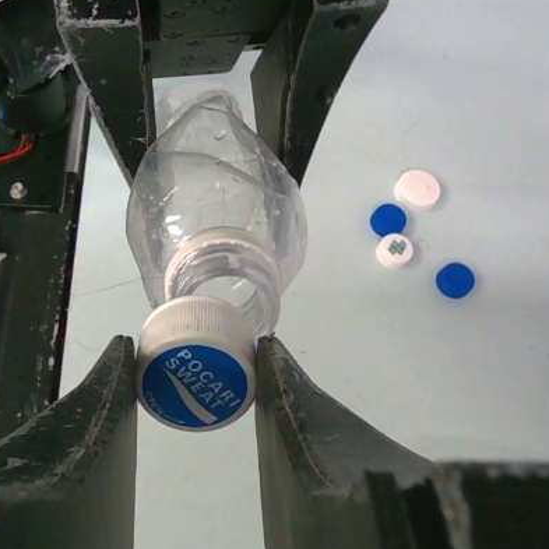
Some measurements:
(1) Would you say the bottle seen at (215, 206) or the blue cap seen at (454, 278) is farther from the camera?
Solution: The blue cap.
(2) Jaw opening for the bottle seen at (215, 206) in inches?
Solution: 2.0 inches.
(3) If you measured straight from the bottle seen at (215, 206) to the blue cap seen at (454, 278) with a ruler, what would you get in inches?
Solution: 16.2 inches.
